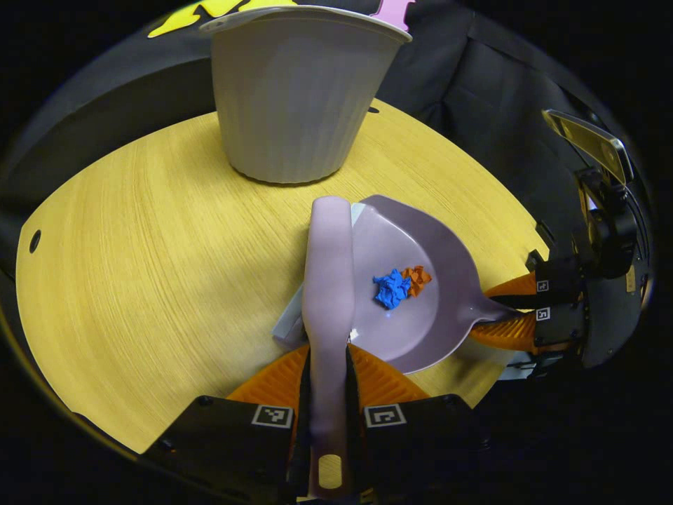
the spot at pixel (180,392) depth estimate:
0.109 metres.
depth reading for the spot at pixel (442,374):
0.177 metres.
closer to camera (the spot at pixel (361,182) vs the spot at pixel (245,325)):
The spot at pixel (245,325).
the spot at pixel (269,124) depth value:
0.152 metres.
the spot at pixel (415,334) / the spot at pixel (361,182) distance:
0.211 metres.
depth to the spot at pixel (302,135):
0.169 metres.
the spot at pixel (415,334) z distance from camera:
0.189 metres.
